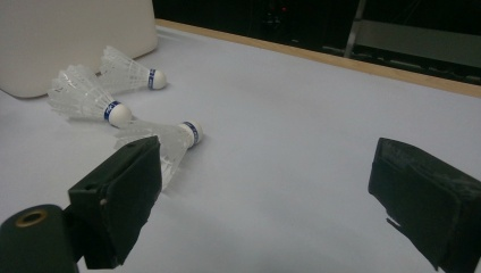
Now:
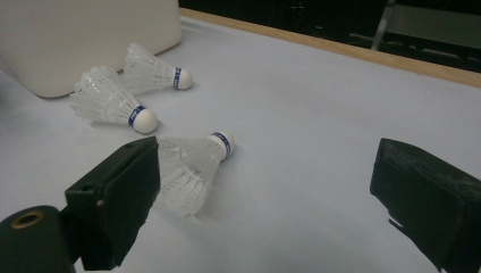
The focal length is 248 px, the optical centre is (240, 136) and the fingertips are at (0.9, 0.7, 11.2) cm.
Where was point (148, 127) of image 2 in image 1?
[123, 122]
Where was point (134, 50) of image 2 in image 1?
[110, 52]
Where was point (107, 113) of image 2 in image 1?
[83, 108]
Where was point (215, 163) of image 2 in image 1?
[183, 148]
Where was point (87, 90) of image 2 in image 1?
[64, 86]
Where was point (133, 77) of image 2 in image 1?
[109, 77]
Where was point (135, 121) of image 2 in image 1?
[110, 115]
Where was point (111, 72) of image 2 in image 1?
[88, 70]
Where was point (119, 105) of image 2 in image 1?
[95, 100]
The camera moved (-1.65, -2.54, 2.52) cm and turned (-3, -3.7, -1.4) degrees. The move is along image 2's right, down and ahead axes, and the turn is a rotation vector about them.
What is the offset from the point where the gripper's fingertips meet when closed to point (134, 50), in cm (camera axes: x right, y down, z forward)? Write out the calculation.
In image 1: (110, 52)
Lens distortion: small
With the camera's turn undone = (110, 52) rotated by (3, 3.7, 1.4) degrees = (130, 37)
Disparity in y = 37 - 50 = -13 px
Pixels from centre = 37 - 136 = -99 px
Depth = (focal length × move down - pixels from centre × move ahead) / disparity = (248 × (-2.54) - (-99) × 2.52) / (-13) = (-629.92 - (-249.48)) / (-13) = -380.44 / (-13) = 29.3 cm
Right of the camera = (x - centre x) × depth / focal length = (134 - 240) × 29.3 / 248 = -12.5 cm
Down from the camera = (y - centre y) × depth / focal length = (50 - 136) × 29.3 / 248 = -10.2 cm
Offset = (right, down, depth) - fingertips = (-12.5, -10.2, 29.3) - (0.9, 0.7, 11.2) = (-13.4, -10.9, 18.1) cm
Would closing now pinch that exact spot? no
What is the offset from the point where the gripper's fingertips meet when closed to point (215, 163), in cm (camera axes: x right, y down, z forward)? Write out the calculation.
In image 1: (183, 148)
Lens distortion: small
With the camera's turn undone = (183, 148) rotated by (3, 3.7, 1.4) degrees = (200, 134)
Disparity in y = 134 - 163 = -29 px
Pixels from centre = 134 - 136 = -2 px
Depth = (focal length × move down - pixels from centre × move ahead) / disparity = (248 × (-2.54) - (-2) × 2.52) / (-29) = (-629.92 - (-5.04)) / (-29) = -624.88 / (-29) = 21.5 cm
Right of the camera = (x - centre x) × depth / focal length = (215 - 240) × 21.5 / 248 = -2.2 cm
Down from the camera = (y - centre y) × depth / focal length = (163 - 136) × 21.5 / 248 = 2.3 cm
Offset = (right, down, depth) - fingertips = (-2.2, 2.3, 21.5) - (0.9, 0.7, 11.2) = (-3.1, 1.6, 10.3) cm
Would closing now pinch that exact spot? no
